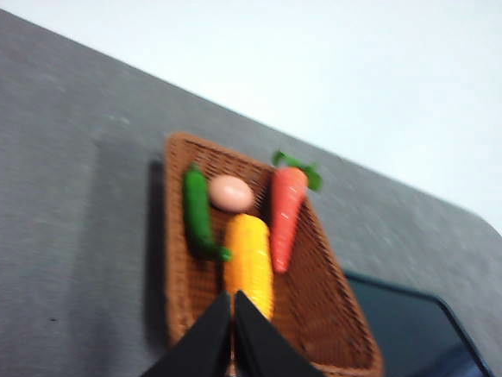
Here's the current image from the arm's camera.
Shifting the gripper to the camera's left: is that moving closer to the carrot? No
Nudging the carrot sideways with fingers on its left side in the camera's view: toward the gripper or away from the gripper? Away from the gripper
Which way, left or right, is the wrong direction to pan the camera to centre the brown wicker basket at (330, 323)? Left
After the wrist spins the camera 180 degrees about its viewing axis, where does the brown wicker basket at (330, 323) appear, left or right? Left
